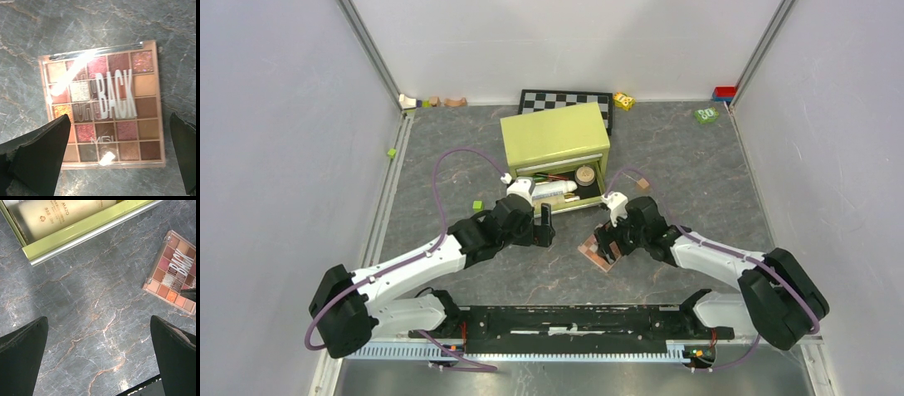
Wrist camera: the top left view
What depth does the camera see the square pink-brown eyeshadow palette seen at column 112, row 82 at?
=> I'd estimate 0.155 meters.
How far should you strafe to line up with the square pink-brown eyeshadow palette seen at column 112, row 82?
=> 0.006 meters left, roughly.
